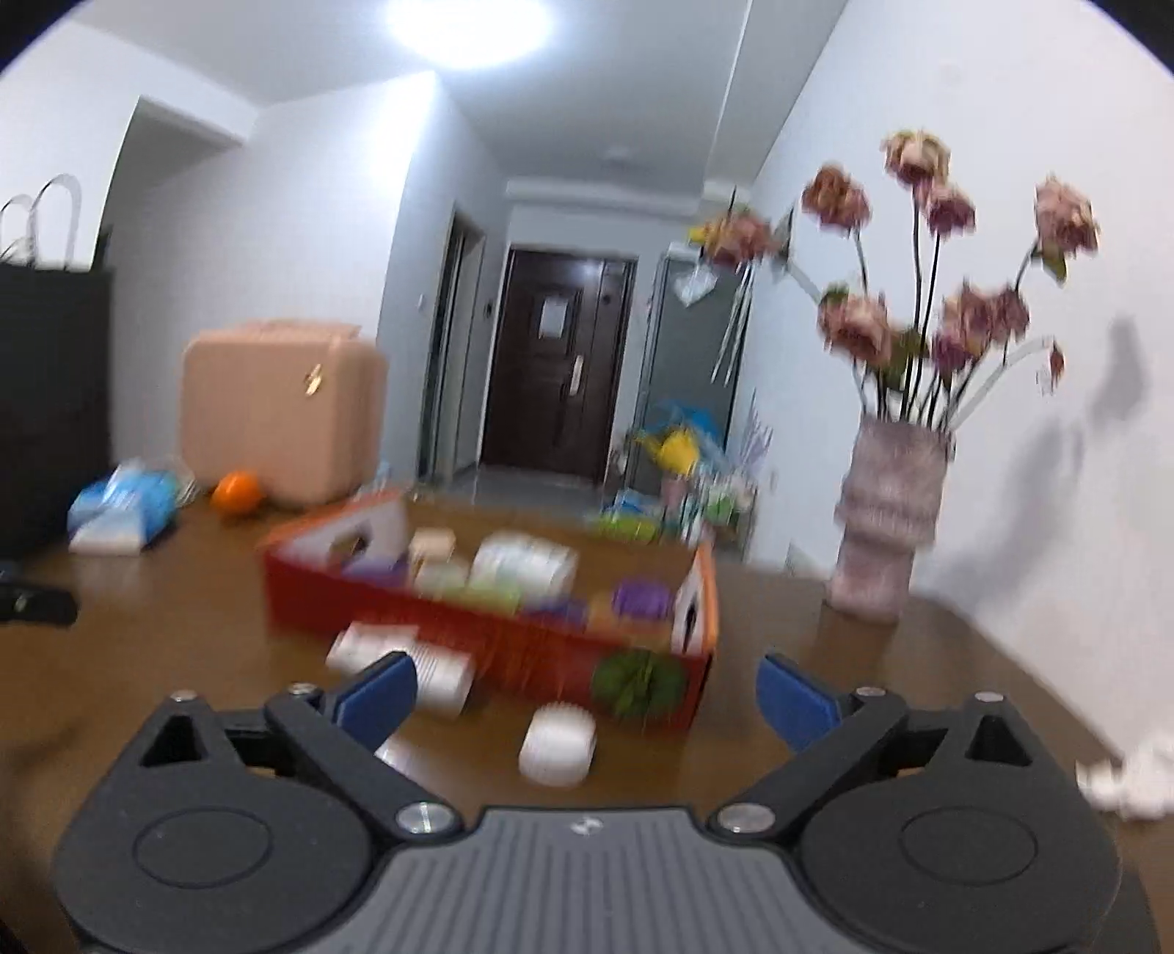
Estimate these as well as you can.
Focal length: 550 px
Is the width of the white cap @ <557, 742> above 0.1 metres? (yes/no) No.
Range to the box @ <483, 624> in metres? About 0.323 metres.
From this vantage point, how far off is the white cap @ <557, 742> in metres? About 0.283 metres.
